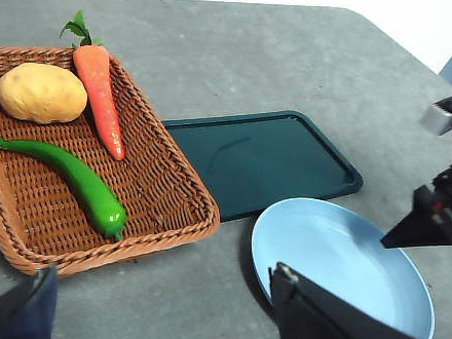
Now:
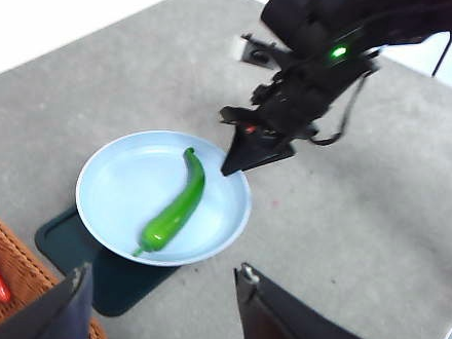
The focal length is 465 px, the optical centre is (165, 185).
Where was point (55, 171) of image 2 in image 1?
[182, 87]
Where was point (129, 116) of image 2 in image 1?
[259, 76]
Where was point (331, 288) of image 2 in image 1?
[427, 290]
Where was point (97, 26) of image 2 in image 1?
out of view
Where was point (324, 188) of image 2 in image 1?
hidden
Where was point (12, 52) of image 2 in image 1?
out of view
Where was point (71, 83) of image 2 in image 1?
[211, 31]
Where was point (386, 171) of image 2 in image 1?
out of view
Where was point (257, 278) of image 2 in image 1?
on the gripper
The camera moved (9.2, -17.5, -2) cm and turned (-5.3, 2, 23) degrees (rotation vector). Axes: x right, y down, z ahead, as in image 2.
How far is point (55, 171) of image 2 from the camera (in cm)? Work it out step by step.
Same point in image 1: (182, 87)
Lens distortion: small
Without the rotation = (182, 87) rotated by (5.3, -2, -23) degrees = (117, 47)
Disparity in y = 47 - 171 = -124 px
Pixels from centre = 47 - 185 = -138 px
Depth = (focal length * move down - pixels from centre * move ahead) / disparity = (465 * (-17.5) - (-138) * (-2)) / (-124) = (-8137.5 - 276) / (-124) = -8413.5 / (-124) = 67.9 cm
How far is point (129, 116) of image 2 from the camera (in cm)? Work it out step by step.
Same point in image 1: (259, 76)
Lens distortion: small
Without the rotation = (259, 76) rotated by (5.3, -2, -23) degrees = (185, 5)
Disparity in y = 5 - 116 = -111 px
Pixels from centre = 5 - 185 = -180 px
Depth = (focal length * move down - pixels from centre * move ahead) / disparity = (465 * (-17.5) - (-180) * (-2)) / (-111) = (-8137.5 - 360) / (-111) = -8497.5 / (-111) = 76.6 cm
